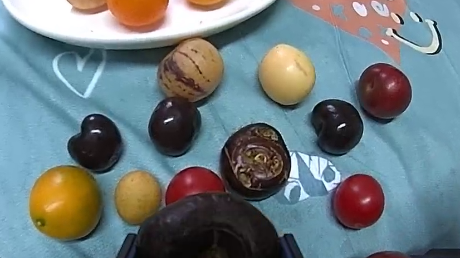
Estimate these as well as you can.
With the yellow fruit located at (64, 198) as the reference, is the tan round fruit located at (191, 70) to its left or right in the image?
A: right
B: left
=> A
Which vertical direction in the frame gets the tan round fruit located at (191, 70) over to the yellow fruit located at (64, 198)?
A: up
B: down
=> B
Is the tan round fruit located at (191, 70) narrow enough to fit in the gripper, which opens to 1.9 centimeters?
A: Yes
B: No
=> B
